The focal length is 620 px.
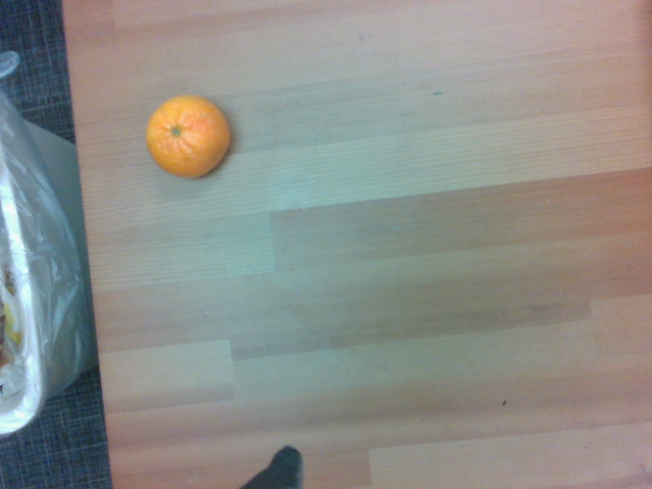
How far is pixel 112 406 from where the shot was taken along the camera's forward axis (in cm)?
45.0

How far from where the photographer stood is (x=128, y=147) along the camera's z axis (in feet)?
1.499

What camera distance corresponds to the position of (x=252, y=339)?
44.8cm

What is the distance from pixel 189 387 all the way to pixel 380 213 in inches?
7.36

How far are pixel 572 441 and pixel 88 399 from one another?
902mm

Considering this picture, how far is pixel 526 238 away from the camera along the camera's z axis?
1.466 feet

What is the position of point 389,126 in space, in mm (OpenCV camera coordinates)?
(46, -82, 452)

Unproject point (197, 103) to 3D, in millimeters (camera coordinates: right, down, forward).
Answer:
(-89, -92, 422)

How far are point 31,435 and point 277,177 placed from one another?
35.47 inches

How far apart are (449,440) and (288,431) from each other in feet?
0.377

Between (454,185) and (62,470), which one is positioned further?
(62,470)

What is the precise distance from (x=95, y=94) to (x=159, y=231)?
113 mm

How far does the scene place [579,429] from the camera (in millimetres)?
440

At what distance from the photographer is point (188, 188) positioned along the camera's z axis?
1.489 ft

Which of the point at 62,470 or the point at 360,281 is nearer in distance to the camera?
the point at 360,281

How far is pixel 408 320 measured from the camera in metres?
0.446

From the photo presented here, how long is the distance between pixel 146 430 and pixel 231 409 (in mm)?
63

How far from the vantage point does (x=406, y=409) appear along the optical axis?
0.444 m

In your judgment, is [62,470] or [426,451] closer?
[426,451]

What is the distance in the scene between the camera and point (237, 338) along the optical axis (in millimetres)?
449

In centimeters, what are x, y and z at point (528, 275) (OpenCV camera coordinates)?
(14.4, 2.7, 44.6)
